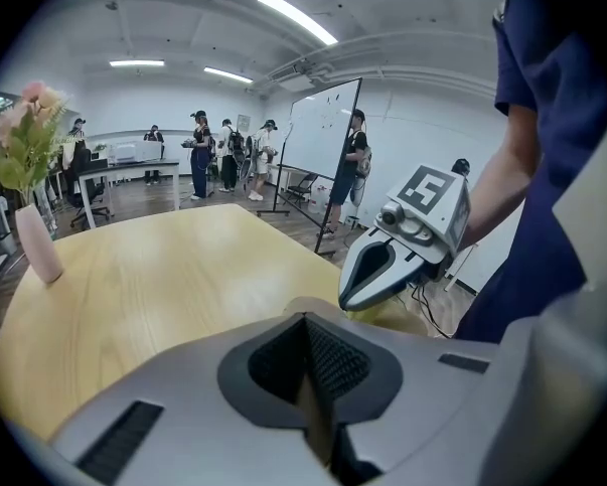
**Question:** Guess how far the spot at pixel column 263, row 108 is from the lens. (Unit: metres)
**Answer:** 4.421 metres from the camera.

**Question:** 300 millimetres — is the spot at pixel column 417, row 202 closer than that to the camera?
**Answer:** Yes.

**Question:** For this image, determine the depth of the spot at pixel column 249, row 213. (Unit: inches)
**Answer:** Approximately 17.7 inches.

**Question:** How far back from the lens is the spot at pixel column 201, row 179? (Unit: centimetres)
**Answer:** About 254.4 centimetres from the camera.

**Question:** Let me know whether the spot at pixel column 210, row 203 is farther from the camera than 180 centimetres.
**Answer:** Yes.

